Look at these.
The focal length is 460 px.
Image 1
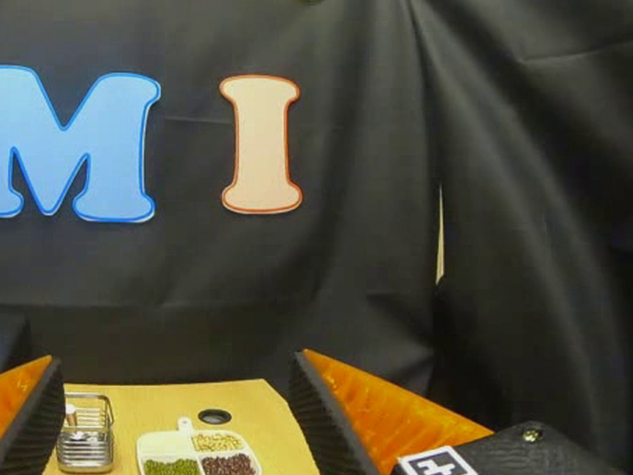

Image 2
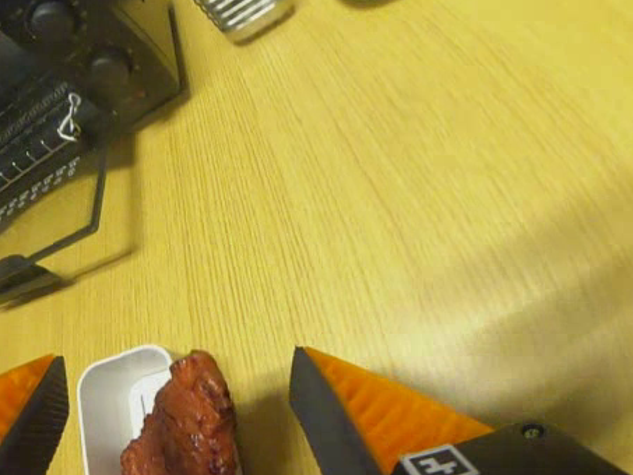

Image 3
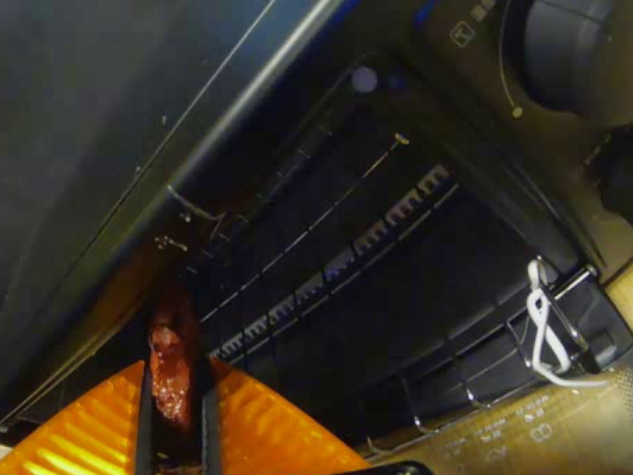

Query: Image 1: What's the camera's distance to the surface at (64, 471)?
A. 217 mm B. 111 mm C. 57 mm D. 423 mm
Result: D.
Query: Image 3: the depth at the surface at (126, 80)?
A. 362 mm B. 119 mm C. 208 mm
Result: A.
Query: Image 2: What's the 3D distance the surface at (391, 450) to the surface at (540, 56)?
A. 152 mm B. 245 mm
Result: B.
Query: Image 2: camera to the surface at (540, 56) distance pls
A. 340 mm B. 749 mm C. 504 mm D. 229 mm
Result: D.
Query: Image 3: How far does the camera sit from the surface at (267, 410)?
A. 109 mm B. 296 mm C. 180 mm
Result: A.
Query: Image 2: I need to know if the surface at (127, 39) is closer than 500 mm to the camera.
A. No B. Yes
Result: B.
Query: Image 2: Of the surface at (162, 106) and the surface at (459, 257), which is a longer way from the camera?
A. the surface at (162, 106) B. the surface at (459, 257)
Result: A.
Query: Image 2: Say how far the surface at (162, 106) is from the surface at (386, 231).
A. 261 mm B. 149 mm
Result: A.
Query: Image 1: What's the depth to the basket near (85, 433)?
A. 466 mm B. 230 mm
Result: A.
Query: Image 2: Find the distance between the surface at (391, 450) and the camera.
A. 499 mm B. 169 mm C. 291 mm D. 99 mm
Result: D.
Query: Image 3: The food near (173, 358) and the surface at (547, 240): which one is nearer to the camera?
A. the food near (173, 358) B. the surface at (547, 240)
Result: A.
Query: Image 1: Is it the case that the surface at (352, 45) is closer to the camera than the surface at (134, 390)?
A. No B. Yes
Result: A.
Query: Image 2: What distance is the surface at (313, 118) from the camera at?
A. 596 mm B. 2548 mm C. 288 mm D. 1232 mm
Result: C.
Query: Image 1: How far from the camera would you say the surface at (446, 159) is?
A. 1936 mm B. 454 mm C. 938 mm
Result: C.
